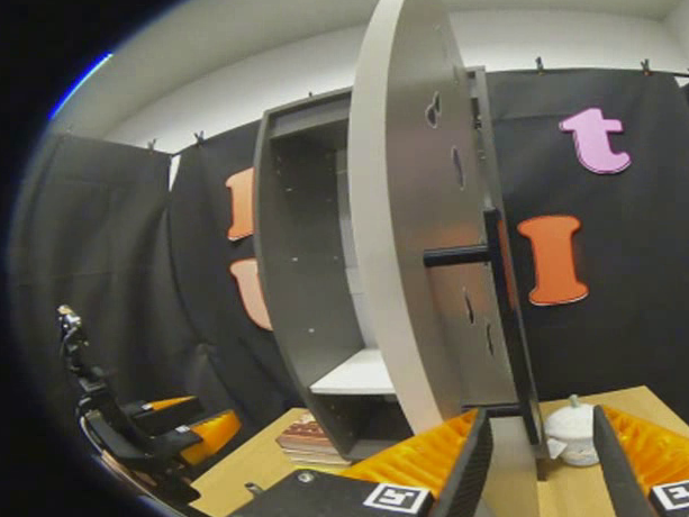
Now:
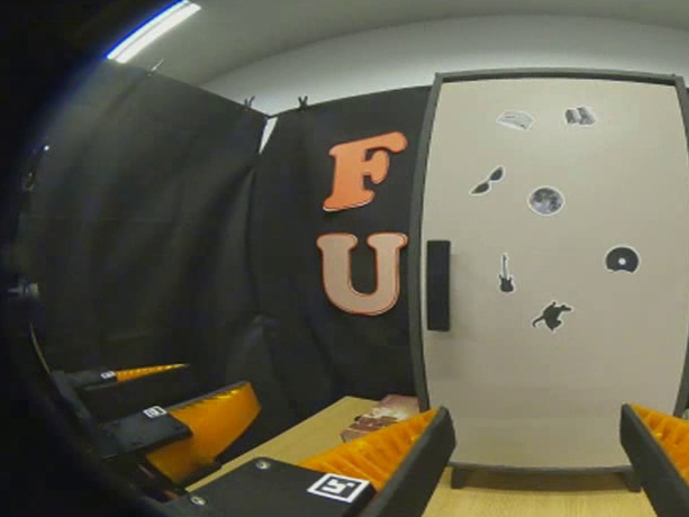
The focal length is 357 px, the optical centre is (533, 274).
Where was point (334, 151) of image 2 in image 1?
[230, 181]
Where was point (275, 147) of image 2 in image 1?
[182, 185]
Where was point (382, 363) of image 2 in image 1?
hidden
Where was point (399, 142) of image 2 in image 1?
hidden
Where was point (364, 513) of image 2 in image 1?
on the gripper
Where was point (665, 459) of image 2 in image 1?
on the gripper
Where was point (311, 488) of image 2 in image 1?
on the gripper
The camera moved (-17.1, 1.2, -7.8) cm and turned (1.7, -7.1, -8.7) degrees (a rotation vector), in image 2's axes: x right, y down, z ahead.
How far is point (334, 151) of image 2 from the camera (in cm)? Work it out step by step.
Match in image 1: (230, 181)
Lens distortion: too large to triangulate
Estimated depth ≈ 112.9 cm
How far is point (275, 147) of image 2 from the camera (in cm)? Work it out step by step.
Match in image 1: (182, 185)
Lens distortion: too large to triangulate
Estimated depth ≈ 112.1 cm
